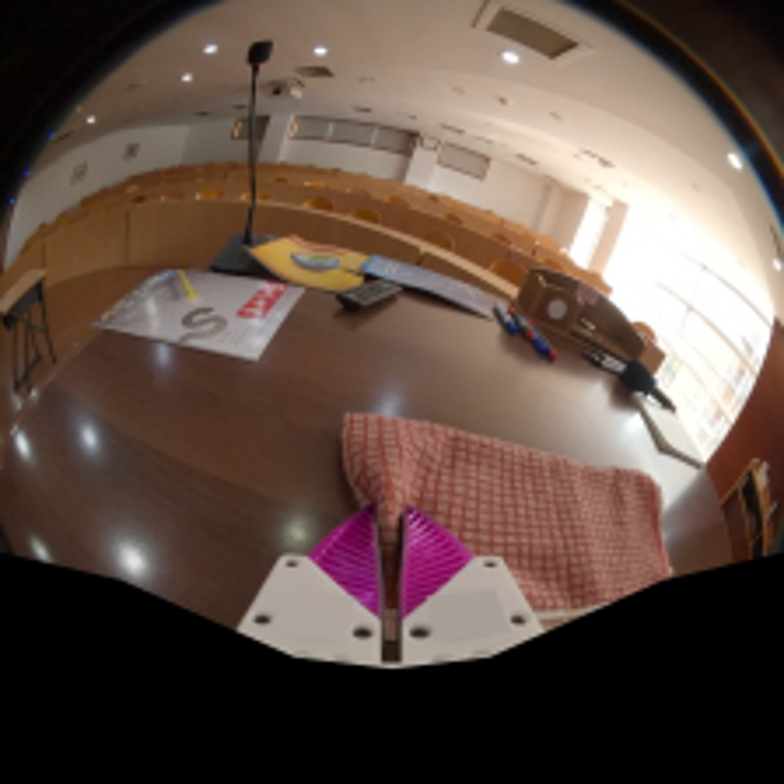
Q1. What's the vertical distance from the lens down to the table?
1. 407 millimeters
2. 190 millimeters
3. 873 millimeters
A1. 2

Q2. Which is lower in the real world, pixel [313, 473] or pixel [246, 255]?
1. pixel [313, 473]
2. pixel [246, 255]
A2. 1

